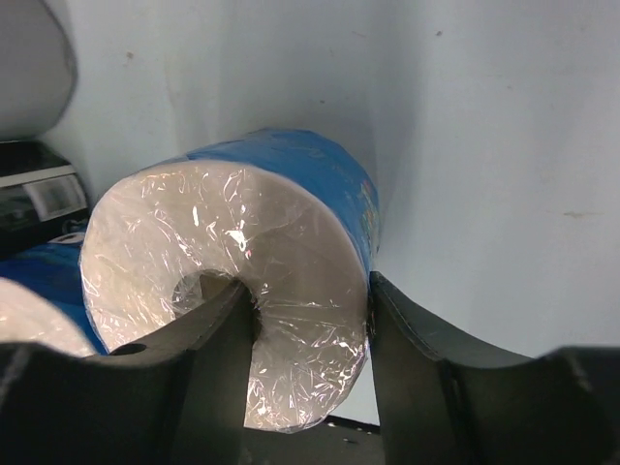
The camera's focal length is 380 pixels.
the spot at [59, 98] distance to camera (inches): 10
depth to the spot at [523, 106] (inches): 7
real distance the spot at [516, 43] to the spot at [283, 307] (inches): 6
depth reading for the spot at [539, 157] (inches): 7
the spot at [359, 170] camera distance (inches): 8
